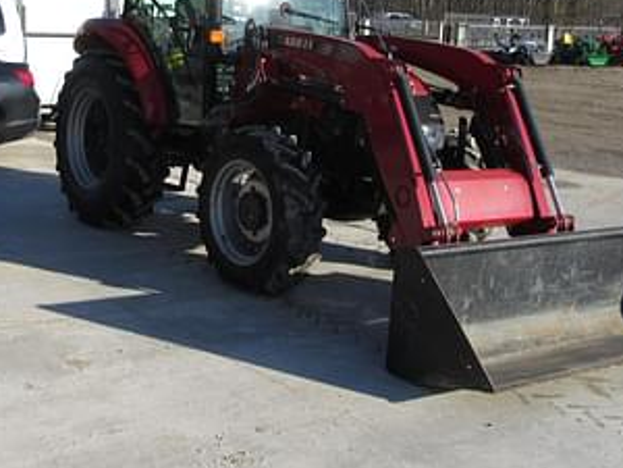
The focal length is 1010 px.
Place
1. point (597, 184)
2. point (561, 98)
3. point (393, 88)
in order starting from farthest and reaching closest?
point (561, 98) → point (597, 184) → point (393, 88)

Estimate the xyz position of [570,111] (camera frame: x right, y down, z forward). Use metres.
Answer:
(5.72, -2.73, 22.57)

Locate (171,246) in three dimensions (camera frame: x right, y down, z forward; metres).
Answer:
(-1.05, 0.09, 7.55)

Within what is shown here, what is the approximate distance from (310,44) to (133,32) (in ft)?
7.19

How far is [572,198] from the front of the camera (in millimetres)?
10609

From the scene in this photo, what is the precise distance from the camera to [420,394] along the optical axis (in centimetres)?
491

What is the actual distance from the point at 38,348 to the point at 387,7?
14.3 ft

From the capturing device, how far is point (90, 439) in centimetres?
418

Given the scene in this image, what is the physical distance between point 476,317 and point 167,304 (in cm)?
191

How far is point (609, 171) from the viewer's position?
12.9 metres

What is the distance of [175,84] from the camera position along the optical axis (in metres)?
7.42

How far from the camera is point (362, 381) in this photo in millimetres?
5021

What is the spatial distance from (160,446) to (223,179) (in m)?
2.50

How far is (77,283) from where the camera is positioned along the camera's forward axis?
252 inches

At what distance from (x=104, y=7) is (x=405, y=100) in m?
27.1

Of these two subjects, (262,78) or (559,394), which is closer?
(559,394)

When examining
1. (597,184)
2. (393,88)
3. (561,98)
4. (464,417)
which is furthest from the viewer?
(561,98)

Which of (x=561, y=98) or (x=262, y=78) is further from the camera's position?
(x=561, y=98)

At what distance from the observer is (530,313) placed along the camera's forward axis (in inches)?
210

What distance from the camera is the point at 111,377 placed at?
4.86 m

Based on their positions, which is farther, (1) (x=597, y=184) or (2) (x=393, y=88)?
(1) (x=597, y=184)

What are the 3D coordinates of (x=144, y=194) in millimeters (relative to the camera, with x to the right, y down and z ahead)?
(-1287, -303, 7721)

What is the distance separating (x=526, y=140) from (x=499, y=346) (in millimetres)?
1455
